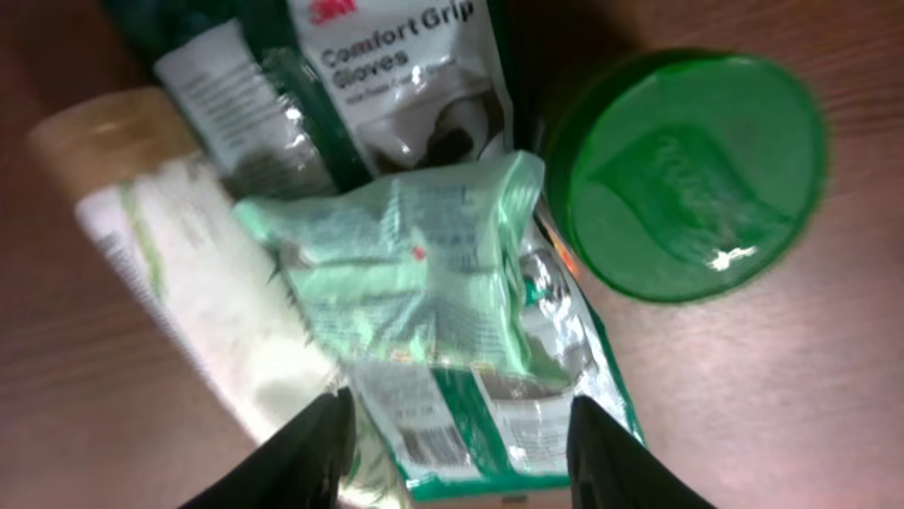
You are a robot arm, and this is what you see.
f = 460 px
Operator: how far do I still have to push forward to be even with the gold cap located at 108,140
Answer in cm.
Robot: 8.1 centimeters
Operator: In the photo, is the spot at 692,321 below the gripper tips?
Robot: no
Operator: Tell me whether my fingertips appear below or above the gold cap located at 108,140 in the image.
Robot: below
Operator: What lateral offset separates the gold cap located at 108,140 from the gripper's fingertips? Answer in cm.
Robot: left: 11.4 centimeters
